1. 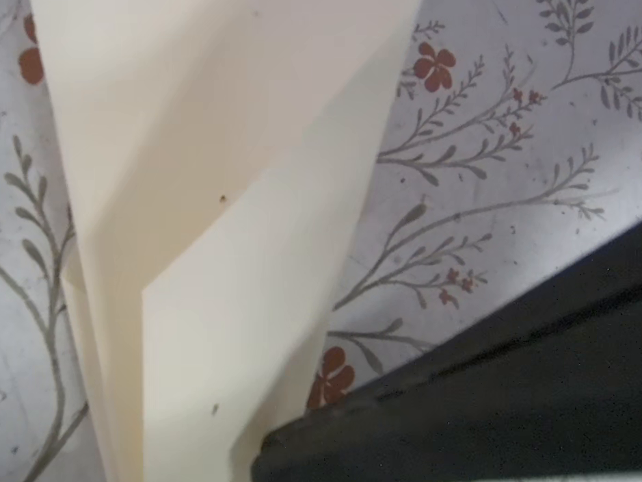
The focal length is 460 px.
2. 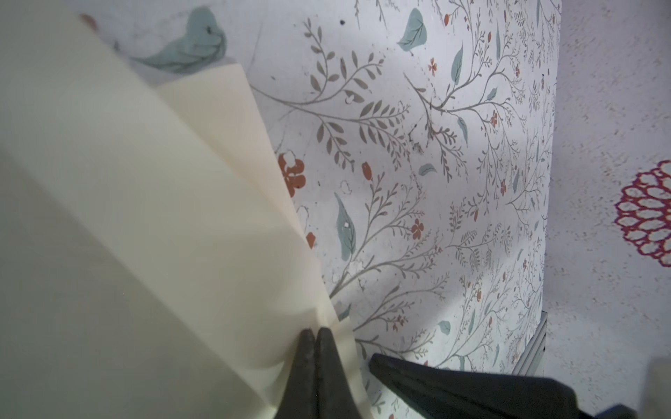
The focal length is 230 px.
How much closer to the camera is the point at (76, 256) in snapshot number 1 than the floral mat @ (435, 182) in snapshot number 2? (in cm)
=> 8.1 centimetres.
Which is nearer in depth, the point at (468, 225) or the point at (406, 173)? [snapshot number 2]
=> The point at (406, 173).
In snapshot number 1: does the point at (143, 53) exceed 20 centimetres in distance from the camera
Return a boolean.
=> False
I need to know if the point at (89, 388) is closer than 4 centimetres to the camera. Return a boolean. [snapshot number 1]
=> False
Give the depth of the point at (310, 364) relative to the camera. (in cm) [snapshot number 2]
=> 7.6 centimetres.
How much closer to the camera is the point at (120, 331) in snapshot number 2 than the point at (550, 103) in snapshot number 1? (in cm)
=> 11.3 centimetres.
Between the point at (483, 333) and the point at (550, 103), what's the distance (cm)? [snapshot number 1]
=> 12.1 centimetres.
